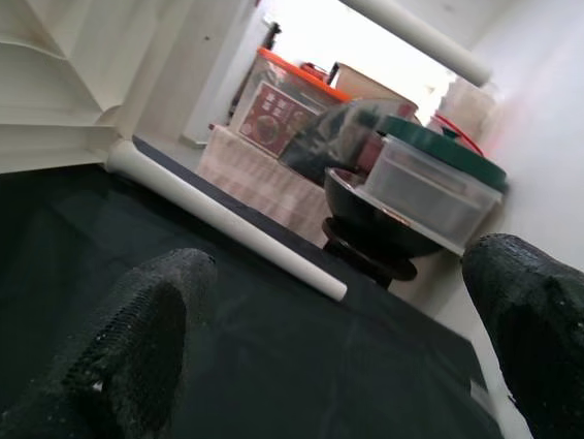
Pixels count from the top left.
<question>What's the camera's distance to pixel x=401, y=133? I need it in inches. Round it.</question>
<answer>36in</answer>
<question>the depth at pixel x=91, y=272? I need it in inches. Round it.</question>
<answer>14in</answer>
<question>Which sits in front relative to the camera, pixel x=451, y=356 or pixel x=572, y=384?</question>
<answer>Pixel x=572, y=384</answer>
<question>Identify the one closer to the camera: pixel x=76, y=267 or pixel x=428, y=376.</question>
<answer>Pixel x=76, y=267</answer>
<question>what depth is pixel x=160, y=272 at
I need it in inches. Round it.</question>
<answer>3in</answer>
